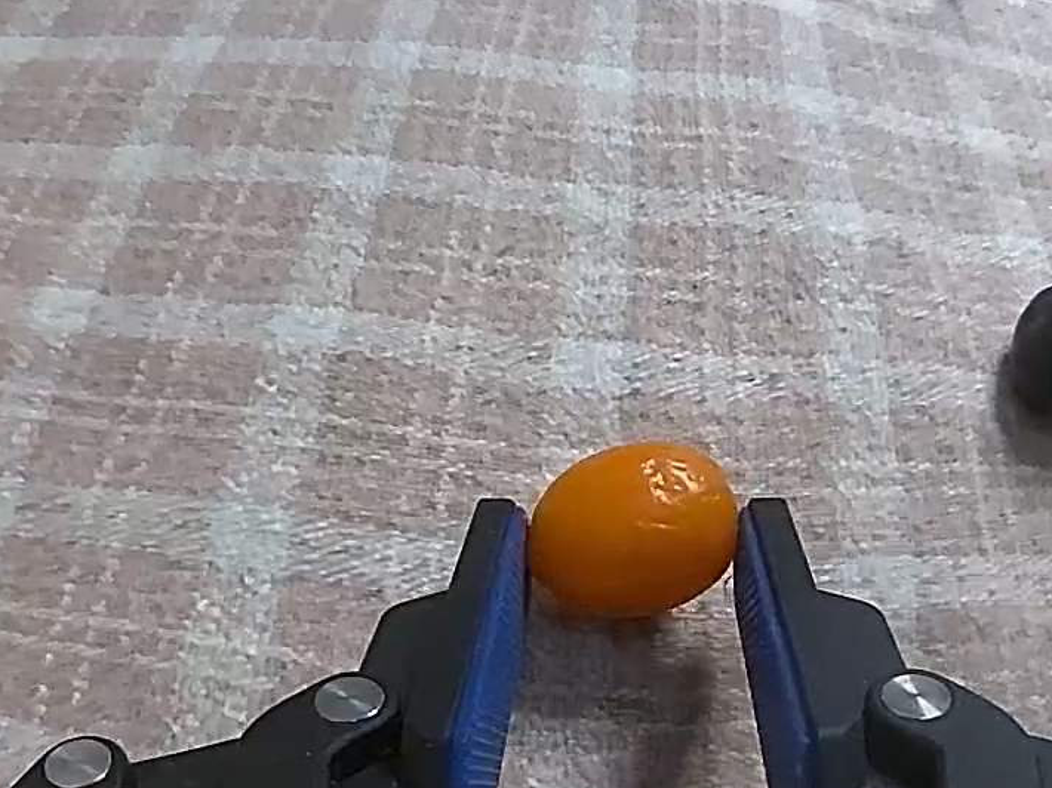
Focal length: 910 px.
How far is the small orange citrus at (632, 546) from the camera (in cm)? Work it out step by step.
Real size ≈ 2.4 cm
Opposite edges: (627, 621), (640, 442)
Size in pixels = √((640 − 627)² + (621 − 442)²) = 179 px
Depth = focal length × real size ÷ size in pixels = 910 × 2.4 ÷ 179 = 12.2 cm
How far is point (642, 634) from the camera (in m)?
0.128
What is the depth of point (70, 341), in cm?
13.8
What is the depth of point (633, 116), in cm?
19.7
